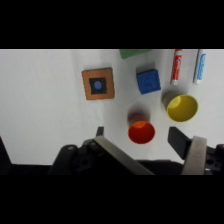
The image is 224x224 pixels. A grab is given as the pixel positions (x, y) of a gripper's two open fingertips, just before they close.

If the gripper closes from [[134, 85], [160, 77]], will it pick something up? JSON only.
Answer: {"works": true}

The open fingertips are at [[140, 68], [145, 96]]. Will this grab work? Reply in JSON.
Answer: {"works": true}

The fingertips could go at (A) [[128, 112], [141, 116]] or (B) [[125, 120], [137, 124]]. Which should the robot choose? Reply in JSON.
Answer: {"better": "B", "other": "finger_hits_object"}

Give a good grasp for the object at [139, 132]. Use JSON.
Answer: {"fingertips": [[126, 132], [148, 117]]}

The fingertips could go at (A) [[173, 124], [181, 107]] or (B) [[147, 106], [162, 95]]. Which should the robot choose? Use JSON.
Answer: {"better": "A", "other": "misses"}

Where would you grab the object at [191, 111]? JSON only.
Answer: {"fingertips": [[161, 109], [189, 91]]}

